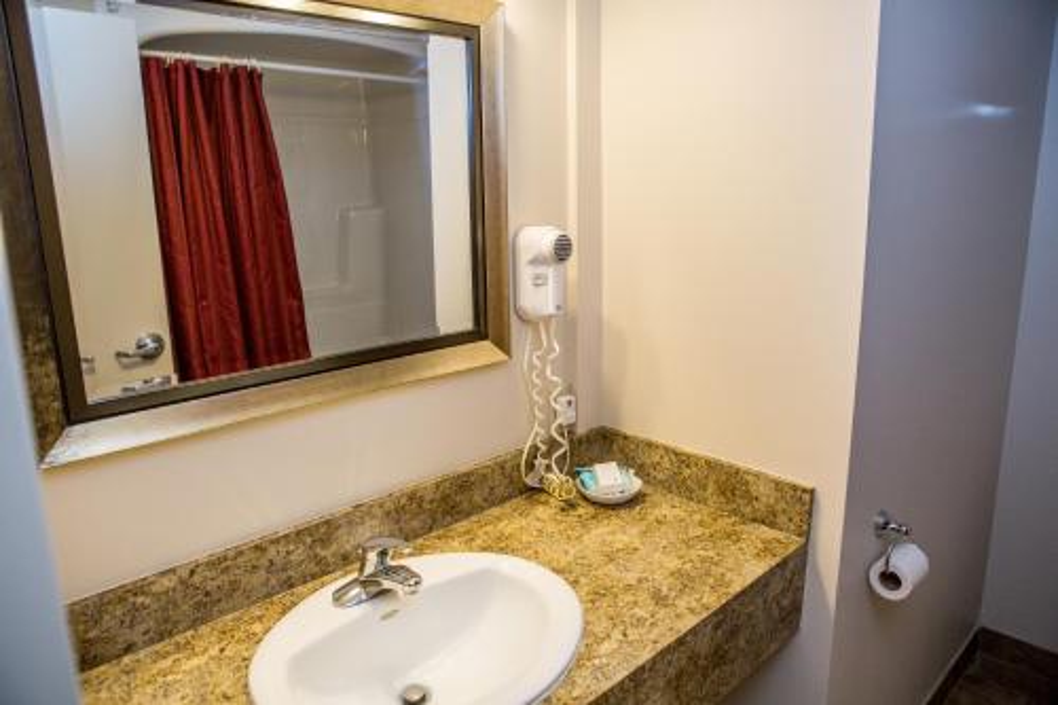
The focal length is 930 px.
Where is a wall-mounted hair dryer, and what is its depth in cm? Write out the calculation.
Location: (542, 354)
Endpoints: (538, 225), (549, 492)
Apparent size = √((549 - 538)² + (492 - 225)²) = 267 px
Actual size ≈ 20.0 cm
Depth = focal length × actual size / apparent size = 930 × 20.0 / 267 = 69.7 cm
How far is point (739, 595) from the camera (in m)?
0.586
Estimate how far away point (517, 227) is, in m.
0.688
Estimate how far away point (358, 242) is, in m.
0.600
